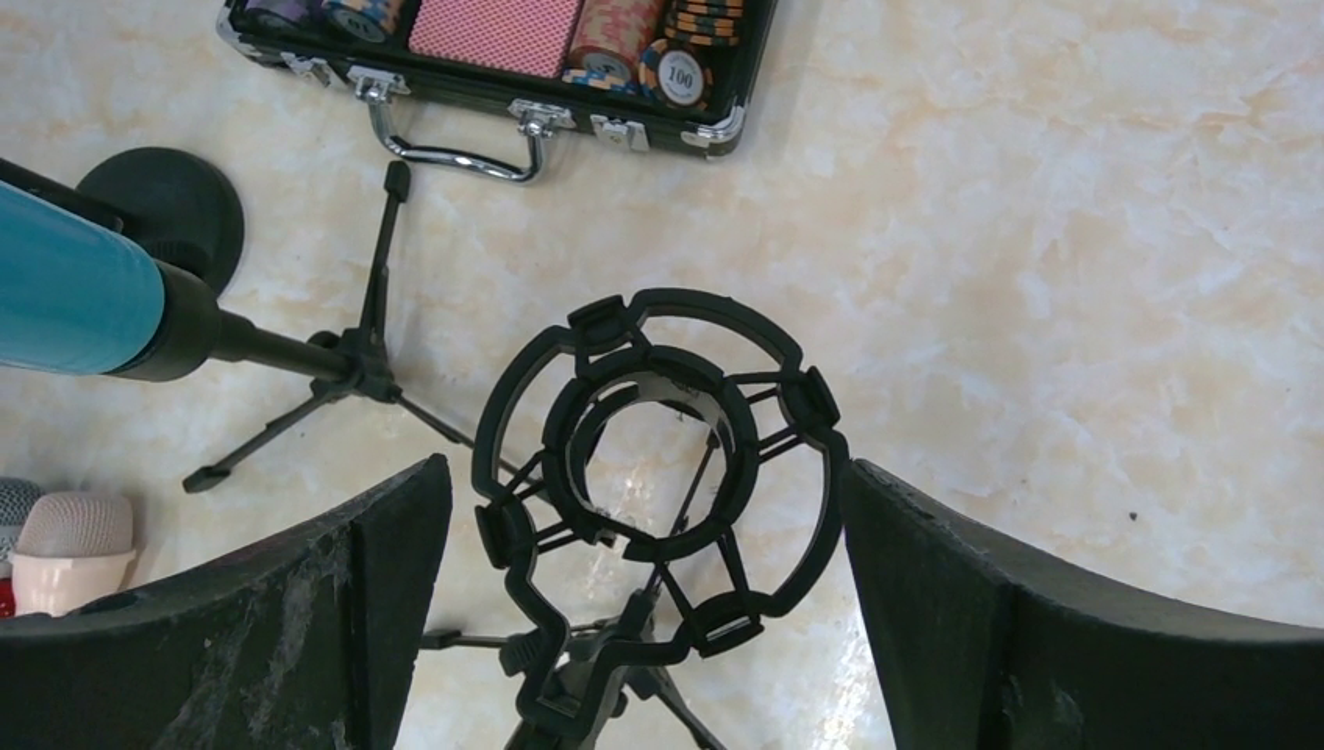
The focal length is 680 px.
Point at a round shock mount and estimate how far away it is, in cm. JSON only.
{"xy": [631, 371], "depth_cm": 17.8}
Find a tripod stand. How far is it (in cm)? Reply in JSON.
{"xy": [347, 363], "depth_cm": 32.3}
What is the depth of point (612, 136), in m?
0.345
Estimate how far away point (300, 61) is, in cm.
36.3
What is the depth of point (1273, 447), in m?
0.318
